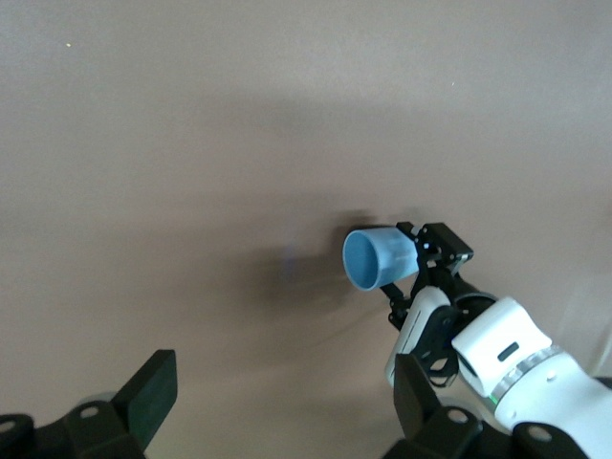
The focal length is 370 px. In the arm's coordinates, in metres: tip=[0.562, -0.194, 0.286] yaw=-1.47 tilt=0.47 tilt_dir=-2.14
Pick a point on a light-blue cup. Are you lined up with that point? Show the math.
Light-blue cup: pixel (379, 255)
Where the gripper would land: (202, 203)
Gap right in the image ≈ 0.179 m
Gap up in the image ≈ -0.062 m
Image right, in the arm's axes = (cos(yaw), sin(yaw)) = (cos(-1.47), sin(-1.47)) = (0.101, -0.995)
Image up, in the arm's axes = (-sin(yaw), cos(yaw)) = (0.995, 0.101)
Move = gap right × image right + gap up × image up = 0.179 × (0.101, -0.995) + (-0.062) × (0.995, 0.101) = (-0.044, -0.184) m
Goal = tip + move = (0.562, -0.194) + (-0.044, -0.184) = (0.518, -0.378) m
Length of the move = √((-0.044)² + (-0.184)²) = 0.189 m
Lined up (within 0.02 m)? 0.189 ≥ 0.02, so no
